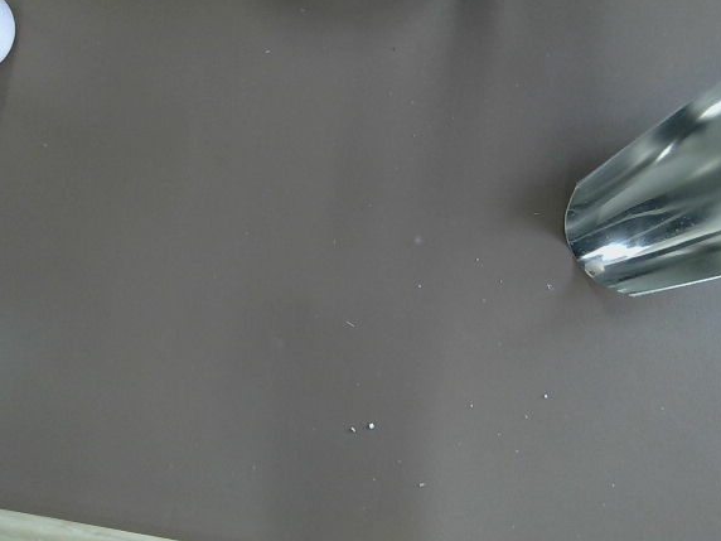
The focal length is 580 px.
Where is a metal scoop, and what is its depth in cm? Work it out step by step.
Position in the image: (695, 189)
Opposite edges: (675, 112), (714, 279)
Span in pixels = √((714 - 675)² + (279 - 112)²) = 171 px
Real span ≈ 9.3 cm
Depth = focal length × real span / span in pixels = 580 × 9.3 / 171 = 31.5 cm
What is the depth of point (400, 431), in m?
0.34
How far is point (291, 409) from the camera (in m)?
0.35
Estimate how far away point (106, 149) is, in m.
0.36
